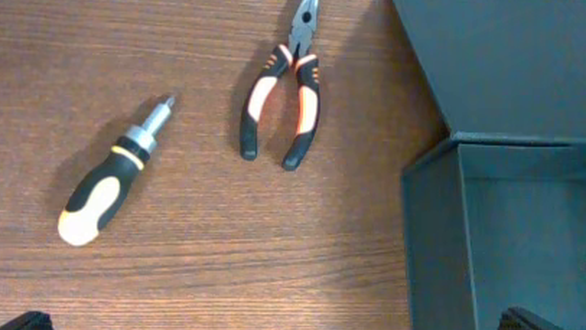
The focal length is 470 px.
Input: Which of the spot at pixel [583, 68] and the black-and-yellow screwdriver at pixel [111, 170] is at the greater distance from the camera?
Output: The farther one is the spot at pixel [583, 68].
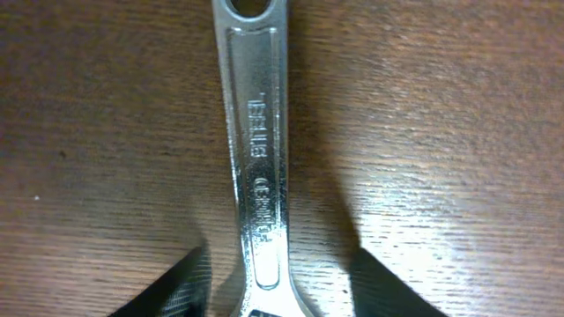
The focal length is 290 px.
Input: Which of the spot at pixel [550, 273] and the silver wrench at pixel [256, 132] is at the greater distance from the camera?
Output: The farther one is the spot at pixel [550, 273].
